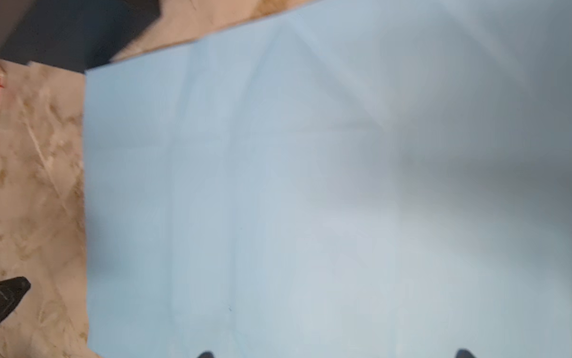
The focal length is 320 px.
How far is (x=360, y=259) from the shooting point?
0.590ft

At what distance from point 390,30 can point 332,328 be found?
0.543 ft

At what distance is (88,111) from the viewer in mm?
380

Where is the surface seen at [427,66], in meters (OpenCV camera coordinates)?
(0.074, -0.054, 0.156)

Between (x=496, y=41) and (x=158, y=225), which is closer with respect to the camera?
(x=496, y=41)

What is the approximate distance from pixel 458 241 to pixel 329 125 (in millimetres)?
95

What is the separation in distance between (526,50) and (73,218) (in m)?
0.453

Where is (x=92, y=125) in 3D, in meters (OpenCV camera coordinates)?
(-0.200, -0.053, 0.376)

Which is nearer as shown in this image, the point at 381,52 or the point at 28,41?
the point at 381,52

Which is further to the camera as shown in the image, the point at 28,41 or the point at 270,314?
the point at 28,41

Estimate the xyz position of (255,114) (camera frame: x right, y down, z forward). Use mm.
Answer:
(-20, -42, 231)

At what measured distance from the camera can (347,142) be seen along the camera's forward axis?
0.608ft

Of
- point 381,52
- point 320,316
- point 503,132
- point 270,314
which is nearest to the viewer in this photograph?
point 503,132

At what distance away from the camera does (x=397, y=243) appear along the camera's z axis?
0.544 feet

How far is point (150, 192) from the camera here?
12.16 inches

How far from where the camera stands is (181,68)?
0.282m

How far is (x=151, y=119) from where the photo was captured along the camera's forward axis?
0.309m

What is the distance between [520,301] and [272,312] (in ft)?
0.493

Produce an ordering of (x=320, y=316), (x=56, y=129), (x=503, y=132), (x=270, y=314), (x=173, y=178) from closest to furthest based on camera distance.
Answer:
(x=503, y=132) < (x=320, y=316) < (x=270, y=314) < (x=173, y=178) < (x=56, y=129)

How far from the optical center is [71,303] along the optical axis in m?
0.411

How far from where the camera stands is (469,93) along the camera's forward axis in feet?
0.471

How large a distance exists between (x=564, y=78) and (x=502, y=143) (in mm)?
34

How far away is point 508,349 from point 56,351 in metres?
0.505
